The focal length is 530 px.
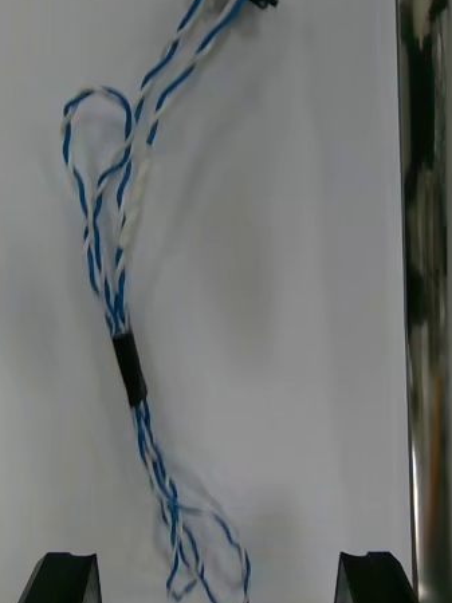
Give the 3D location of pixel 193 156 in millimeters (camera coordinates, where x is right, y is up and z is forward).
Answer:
(-8, 34, 124)

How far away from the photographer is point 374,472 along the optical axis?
154mm

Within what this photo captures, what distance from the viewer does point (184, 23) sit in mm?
116

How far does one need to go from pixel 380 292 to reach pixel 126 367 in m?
0.069

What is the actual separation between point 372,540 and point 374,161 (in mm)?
113

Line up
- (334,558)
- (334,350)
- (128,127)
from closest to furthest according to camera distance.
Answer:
1. (128,127)
2. (334,350)
3. (334,558)

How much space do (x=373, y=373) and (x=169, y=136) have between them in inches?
3.21

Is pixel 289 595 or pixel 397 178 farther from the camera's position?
pixel 289 595

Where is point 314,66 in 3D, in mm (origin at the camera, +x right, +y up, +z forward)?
(20, 53, 121)

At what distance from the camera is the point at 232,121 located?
0.123 meters

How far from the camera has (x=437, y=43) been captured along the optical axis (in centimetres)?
12.1

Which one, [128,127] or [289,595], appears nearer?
[128,127]

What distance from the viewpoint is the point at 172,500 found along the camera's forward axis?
0.497 ft

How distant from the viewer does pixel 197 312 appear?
135 mm

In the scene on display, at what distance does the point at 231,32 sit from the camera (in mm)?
117

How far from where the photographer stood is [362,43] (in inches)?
4.73

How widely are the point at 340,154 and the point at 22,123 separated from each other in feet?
0.242

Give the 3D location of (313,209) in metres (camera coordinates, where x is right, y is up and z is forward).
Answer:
(0.021, 0.022, 0.130)

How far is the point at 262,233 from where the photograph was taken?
0.429ft

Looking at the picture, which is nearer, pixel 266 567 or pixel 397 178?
pixel 397 178

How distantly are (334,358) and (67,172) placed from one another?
82 mm

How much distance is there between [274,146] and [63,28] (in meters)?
0.053

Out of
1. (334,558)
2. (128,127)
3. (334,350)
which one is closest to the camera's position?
(128,127)
